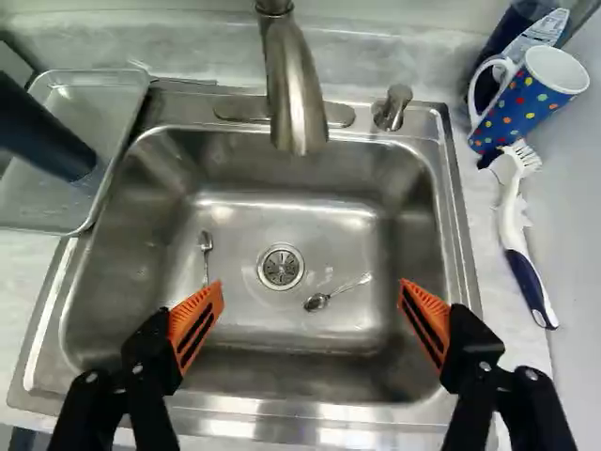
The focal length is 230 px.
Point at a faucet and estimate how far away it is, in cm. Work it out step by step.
Position in the image: (292, 85)
Edge pixels: (267, 79), (316, 73)
Size in pixels = √((316 − 267)² + (79 − 73)²) = 49 px
True size ≈ 4.1 cm
Distance = focal length × true size / size in pixels = 230 × 4.1 / 49 = 19.2 cm
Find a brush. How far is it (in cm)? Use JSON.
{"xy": [516, 226], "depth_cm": 34.3}
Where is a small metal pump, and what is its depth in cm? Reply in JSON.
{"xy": [393, 107], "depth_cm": 37.6}
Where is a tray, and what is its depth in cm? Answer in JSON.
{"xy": [108, 99], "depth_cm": 42.0}
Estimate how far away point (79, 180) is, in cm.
36.0
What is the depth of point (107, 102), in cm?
41.7
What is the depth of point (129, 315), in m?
0.40
